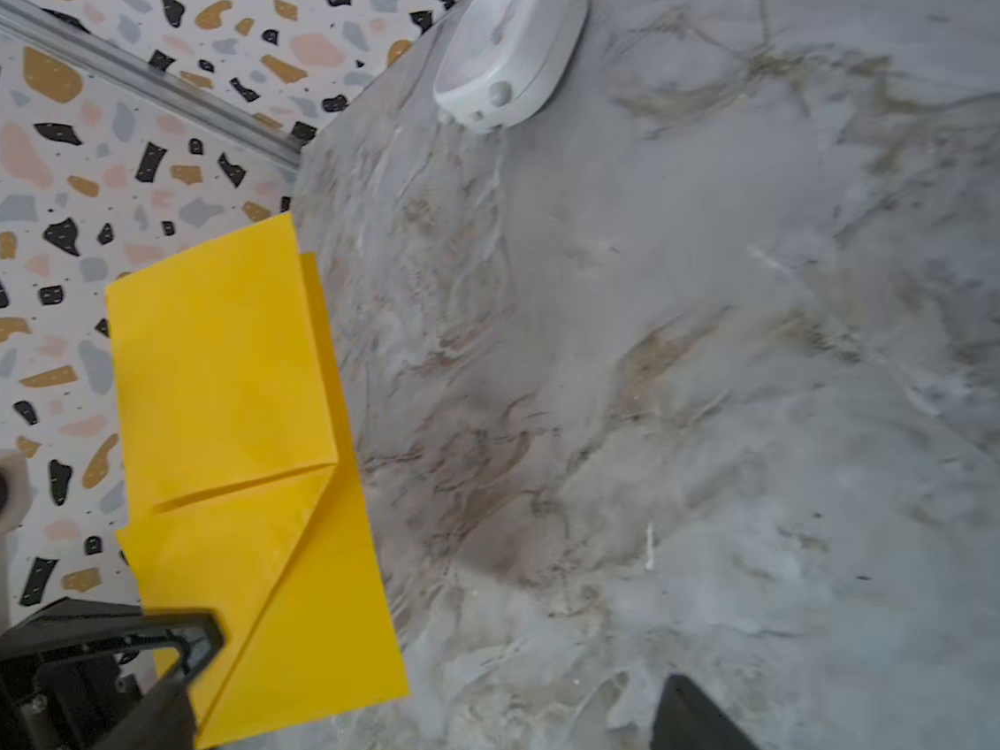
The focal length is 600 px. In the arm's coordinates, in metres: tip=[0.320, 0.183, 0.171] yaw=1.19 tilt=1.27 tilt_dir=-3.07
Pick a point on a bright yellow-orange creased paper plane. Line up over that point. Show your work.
Bright yellow-orange creased paper plane: pixel (244, 538)
Going straight down, the gripper lands at: (855, 731)
Gap right in the picture ~ -0.146 m
Gap up in the picture ~ 0.066 m
Picture right, in the arm's axes = (cos(yaw), sin(yaw)) = (cos(1.19), sin(1.19)) = (0.372, 0.928)
Picture up, in the arm's axes = (-sin(yaw), cos(yaw)) = (-0.928, 0.372)
Move = gap right * picture right + gap up * picture up = -0.146 * (0.372, 0.928) + 0.066 * (-0.928, 0.372) = (-0.116, -0.111) m
New position = tip + move = (0.320, 0.183) + (-0.116, -0.111) = (0.204, 0.072) m
Length of the move = sqrt((-0.116)**2 + (-0.111)**2) = 0.161 m
Lined up already (within 0.02 m)? 0.161 >= 0.02, so no
